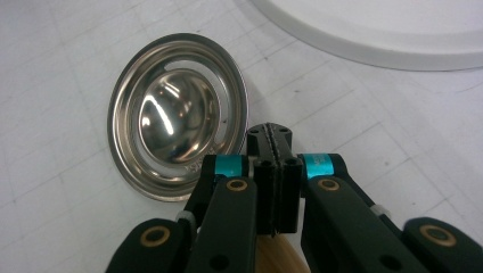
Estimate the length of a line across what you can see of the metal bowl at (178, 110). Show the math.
Actual size ~ 7.2 cm
Edges: (117, 165), (234, 61)
Size in the image = sqrt((234 - 117)**2 + (165 - 61)**2) = 157 px
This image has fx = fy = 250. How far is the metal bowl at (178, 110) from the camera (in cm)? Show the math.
Depth = focal length * actual size / size in the image = 250 * 7.2 / 157 = 11.5 cm
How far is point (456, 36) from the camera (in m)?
0.106
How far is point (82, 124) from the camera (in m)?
0.128
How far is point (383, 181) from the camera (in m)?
0.102
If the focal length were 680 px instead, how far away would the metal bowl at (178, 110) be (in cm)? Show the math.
Depth = focal length * actual size / size in the image = 680 * 7.2 / 157 = 31.2 cm
